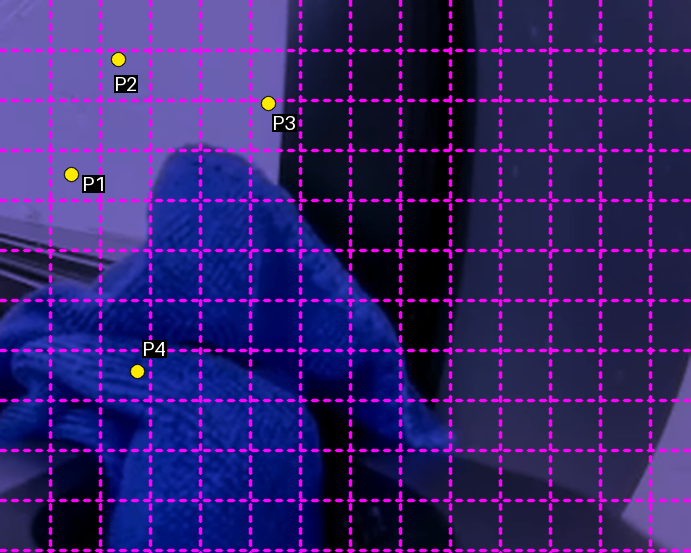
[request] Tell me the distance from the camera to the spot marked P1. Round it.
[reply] Approx. 20 centimetres
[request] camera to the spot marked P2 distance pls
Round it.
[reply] Approx. 18 centimetres
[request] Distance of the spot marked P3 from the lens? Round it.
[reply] Approx. 18 centimetres
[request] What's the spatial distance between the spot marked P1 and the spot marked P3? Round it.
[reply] Approx. 16 centimetres
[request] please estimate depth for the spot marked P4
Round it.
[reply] Approx. 5 centimetres
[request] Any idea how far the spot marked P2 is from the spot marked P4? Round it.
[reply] Approx. 24 centimetres
